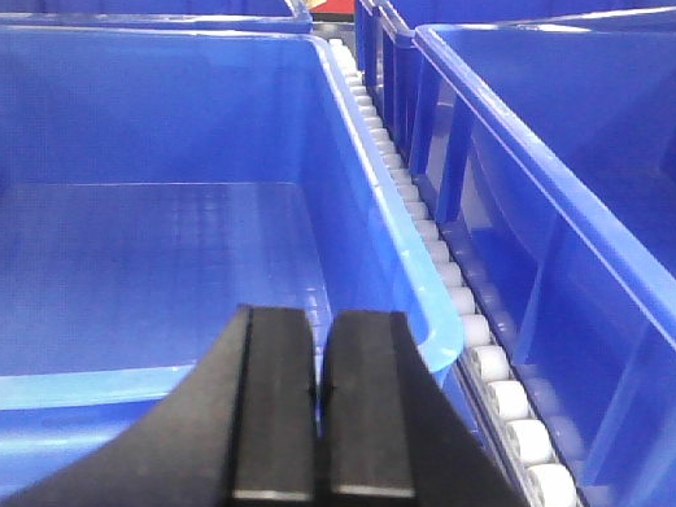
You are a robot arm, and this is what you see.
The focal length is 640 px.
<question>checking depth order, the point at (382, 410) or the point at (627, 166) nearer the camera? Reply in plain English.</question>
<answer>Comparing how far the point at (382, 410) and the point at (627, 166) are from the camera, the nearer is the point at (382, 410).</answer>
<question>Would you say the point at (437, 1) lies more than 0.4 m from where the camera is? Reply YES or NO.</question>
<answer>YES.</answer>
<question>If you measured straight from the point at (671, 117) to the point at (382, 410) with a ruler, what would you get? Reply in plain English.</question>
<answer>The actual distance between the point at (671, 117) and the point at (382, 410) is close to 0.743 m.</answer>
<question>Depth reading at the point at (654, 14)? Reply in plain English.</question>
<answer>The distance between the lens and the point at (654, 14) is 0.657 m.</answer>
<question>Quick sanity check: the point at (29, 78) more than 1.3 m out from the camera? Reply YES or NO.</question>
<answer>NO.</answer>
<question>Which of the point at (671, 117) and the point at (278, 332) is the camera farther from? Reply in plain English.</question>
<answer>Measured from the camera, the farther of the point at (671, 117) and the point at (278, 332) is the point at (671, 117).</answer>
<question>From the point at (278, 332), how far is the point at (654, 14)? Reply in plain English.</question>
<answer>Taking depth into account, the point at (278, 332) and the point at (654, 14) are 0.688 m apart.</answer>
